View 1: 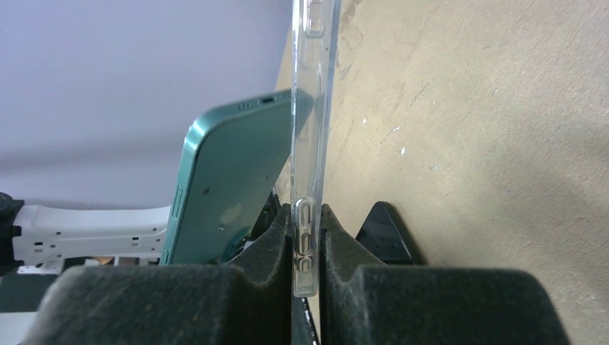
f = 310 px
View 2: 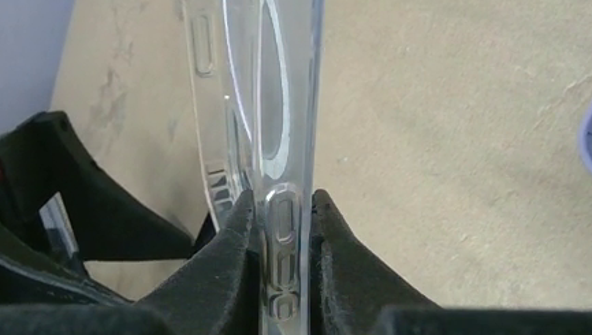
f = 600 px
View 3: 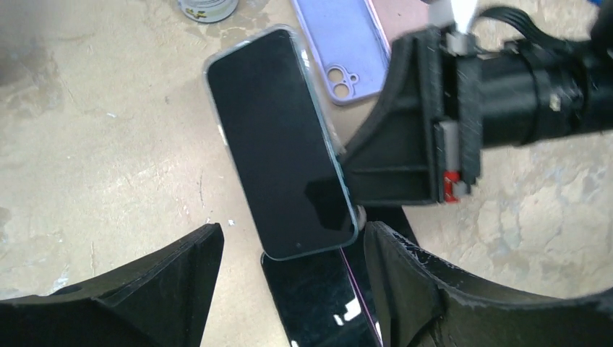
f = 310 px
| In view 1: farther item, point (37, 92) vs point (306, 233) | Point (37, 92) |
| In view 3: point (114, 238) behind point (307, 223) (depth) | 0.071 meters |
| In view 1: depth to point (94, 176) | 0.717 meters |
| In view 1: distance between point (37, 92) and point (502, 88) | 0.773 meters |
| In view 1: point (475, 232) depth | 0.171 meters |
